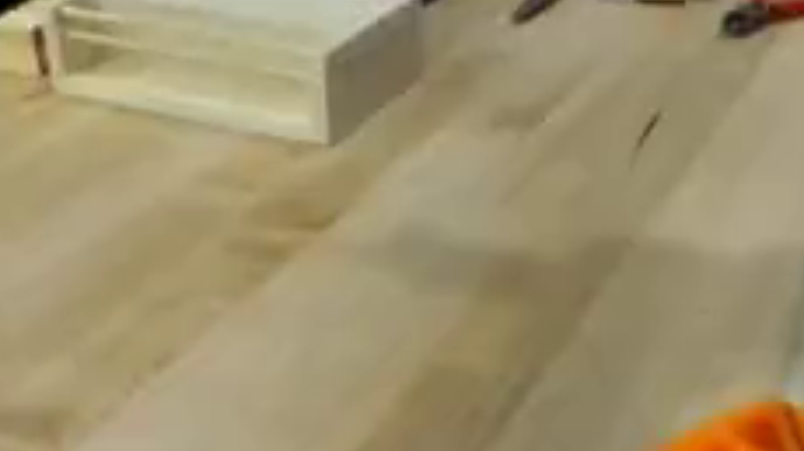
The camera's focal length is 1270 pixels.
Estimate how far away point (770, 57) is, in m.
0.791
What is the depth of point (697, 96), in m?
0.737
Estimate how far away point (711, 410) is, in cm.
48.2
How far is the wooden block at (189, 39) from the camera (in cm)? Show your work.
Real size ≈ 21.1 cm
Edge pixels: (53, 19), (416, 74)
Size in pixels = sqrt((416 - 53)^2 + (74 - 19)^2) = 367 px
Distance from the camera = focal length * real size / size in pixels = 1270 * 21.1 / 367 = 73.0 cm
